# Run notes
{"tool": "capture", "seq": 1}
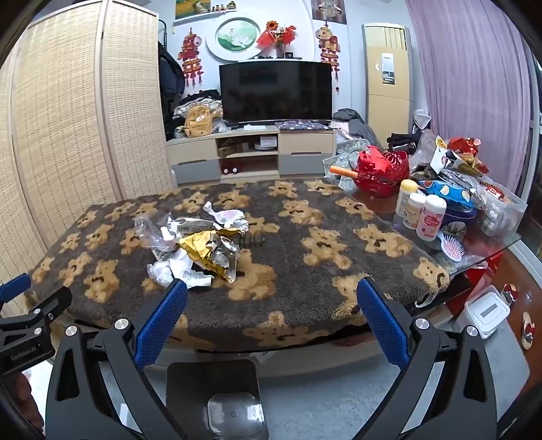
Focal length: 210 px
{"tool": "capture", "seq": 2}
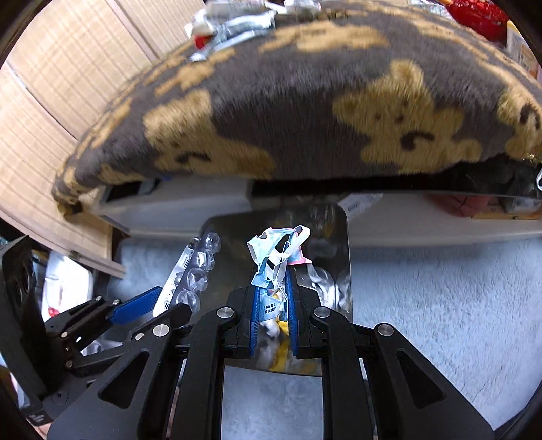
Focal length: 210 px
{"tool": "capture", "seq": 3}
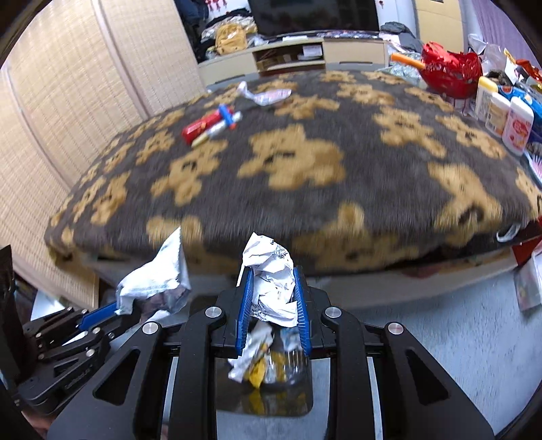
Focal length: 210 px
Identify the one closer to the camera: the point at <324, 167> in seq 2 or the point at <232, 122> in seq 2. The point at <232, 122> in seq 2
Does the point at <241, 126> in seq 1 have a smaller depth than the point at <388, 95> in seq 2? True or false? False
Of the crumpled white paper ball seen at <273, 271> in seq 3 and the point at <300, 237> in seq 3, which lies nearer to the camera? The crumpled white paper ball seen at <273, 271> in seq 3
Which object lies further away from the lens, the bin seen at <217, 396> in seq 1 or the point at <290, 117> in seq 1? The point at <290, 117> in seq 1
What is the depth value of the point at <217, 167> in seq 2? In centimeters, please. 20 centimetres
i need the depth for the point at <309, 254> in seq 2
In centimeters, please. 22 centimetres
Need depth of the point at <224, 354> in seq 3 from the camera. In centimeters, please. 6 centimetres
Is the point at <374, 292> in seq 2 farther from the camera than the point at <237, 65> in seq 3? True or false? False
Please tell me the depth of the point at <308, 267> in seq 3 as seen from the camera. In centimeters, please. 23 centimetres
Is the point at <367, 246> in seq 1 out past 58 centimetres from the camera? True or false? False
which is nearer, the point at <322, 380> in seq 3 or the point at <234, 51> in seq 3 The point at <322, 380> in seq 3
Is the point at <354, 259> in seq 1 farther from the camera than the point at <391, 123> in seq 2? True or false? True
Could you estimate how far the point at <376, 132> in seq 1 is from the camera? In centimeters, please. 170 centimetres
